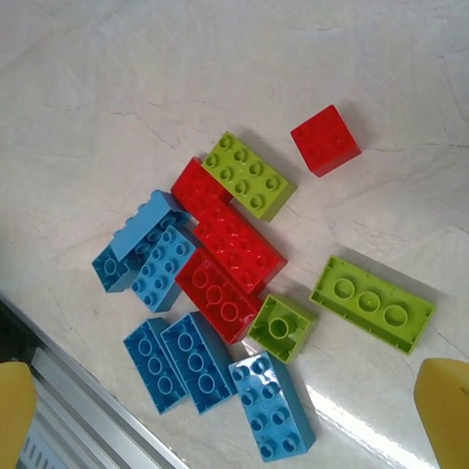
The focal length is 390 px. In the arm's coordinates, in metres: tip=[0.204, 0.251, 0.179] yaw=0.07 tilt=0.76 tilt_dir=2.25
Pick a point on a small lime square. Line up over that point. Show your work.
Small lime square: at (282, 326)
Going straight down, the gripper lands at: (348, 326)
Offset right in the image ≈ -0.041 m
Offset up in the image ≈ -0.001 m
Image right, in the arm's axes = (cos(yaw), sin(yaw)) = (cos(0.07), sin(0.07)) = (0.998, 0.070)
Image up, in the arm's axes = (-sin(yaw), cos(yaw)) = (-0.070, 0.998)
Move = offset right × image right + offset up × image up = -0.041 × (0.998, 0.070) + (-0.001) × (-0.070, 0.998) = (-0.041, -0.004) m
Target = tip + move = (0.204, 0.251) + (-0.041, -0.004) = (0.163, 0.247) m
Length of the move = √((-0.041)² + (-0.004)²) = 0.041 m
Lined up before the move (within 0.02 m)? 0.041 ≥ 0.02, so no
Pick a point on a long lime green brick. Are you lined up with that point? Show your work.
Long lime green brick: at (372, 304)
Going straight down, the gripper lands at: (348, 326)
Offset right in the image ≈ 0.014 m
Offset up in the image ≈ 0.013 m
Image right, in the arm's axes = (cos(yaw), sin(yaw)) = (cos(0.07), sin(0.07)) = (0.998, 0.070)
Image up, in the arm's axes = (-sin(yaw), cos(yaw)) = (-0.070, 0.998)
Move = offset right × image right + offset up × image up = 0.014 × (0.998, 0.070) + 0.013 × (-0.070, 0.998) = (0.013, 0.014) m
Target = tip + move = (0.204, 0.251) + (0.013, 0.014) = (0.217, 0.265) m
Length of the move = √(0.013² + 0.014²) = 0.019 m
Lined up (within 0.02 m)? 0.019 < 0.02, so yes
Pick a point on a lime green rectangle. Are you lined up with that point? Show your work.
Lime green rectangle: at (249, 176)
Going straight down, the gripper lands at: (348, 326)
Offset right in the image ≈ -0.057 m
Offset up in the image ≈ 0.099 m
Image right, in the arm's axes = (cos(yaw), sin(yaw)) = (cos(0.07), sin(0.07)) = (0.998, 0.070)
Image up, in the arm's axes = (-sin(yaw), cos(yaw)) = (-0.070, 0.998)
Move = offset right × image right + offset up × image up = -0.057 × (0.998, 0.070) + 0.099 × (-0.070, 0.998) = (-0.064, 0.095) m
Target = tip + move = (0.204, 0.251) + (-0.064, 0.095) = (0.140, 0.346) m
Length of the move = √((-0.064)² + 0.095²) = 0.115 m
Lined up (within 0.02 m)? 0.115 ≥ 0.02, so no
